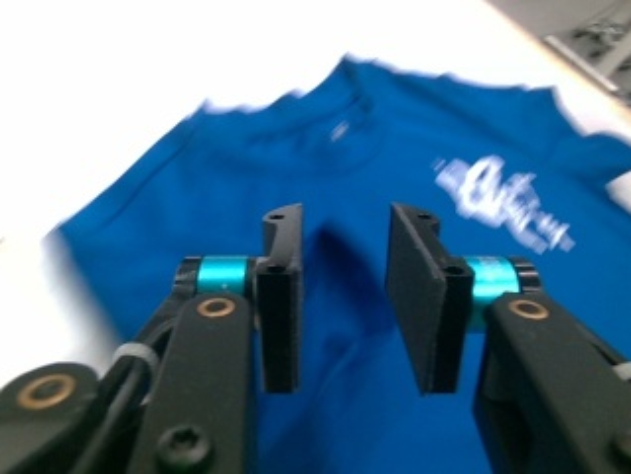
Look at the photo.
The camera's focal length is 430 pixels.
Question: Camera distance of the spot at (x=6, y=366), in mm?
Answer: I'd estimate 133 mm.

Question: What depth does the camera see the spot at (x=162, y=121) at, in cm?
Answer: It's about 21.6 cm away.

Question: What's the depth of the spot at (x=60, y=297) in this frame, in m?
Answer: 0.150 m from the camera.

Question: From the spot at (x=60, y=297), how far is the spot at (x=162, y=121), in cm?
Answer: Somewhere around 10.5 cm.

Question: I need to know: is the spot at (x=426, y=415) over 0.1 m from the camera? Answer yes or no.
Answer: Yes.

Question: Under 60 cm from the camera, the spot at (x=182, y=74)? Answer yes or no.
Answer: Yes.

